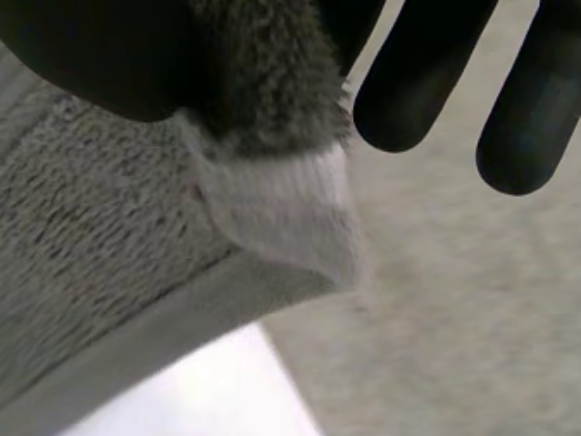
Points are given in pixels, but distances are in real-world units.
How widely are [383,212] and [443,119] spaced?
11.2 cm

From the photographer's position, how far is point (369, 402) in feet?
2.41

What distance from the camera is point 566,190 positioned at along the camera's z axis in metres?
0.61

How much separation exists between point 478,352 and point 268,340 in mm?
222

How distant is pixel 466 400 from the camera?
27.46 inches

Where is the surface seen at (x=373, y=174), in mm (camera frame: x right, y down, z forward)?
(84, -44, 684)

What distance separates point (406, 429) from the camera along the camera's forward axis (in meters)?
0.73

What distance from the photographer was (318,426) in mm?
758

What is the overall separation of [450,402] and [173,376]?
294 mm

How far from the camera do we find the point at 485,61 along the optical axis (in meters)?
0.61

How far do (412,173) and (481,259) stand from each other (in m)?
0.11

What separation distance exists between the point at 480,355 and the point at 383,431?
0.14 meters

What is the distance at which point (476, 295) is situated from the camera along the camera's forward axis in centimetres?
66.9

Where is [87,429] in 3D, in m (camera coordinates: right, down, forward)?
(-0.137, 0.143, 0.472)

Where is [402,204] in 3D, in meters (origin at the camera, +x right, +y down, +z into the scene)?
(0.112, -0.014, 0.679)

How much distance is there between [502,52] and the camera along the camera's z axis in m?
0.61

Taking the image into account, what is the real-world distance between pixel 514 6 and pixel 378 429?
453 mm

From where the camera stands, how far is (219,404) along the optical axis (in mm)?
619
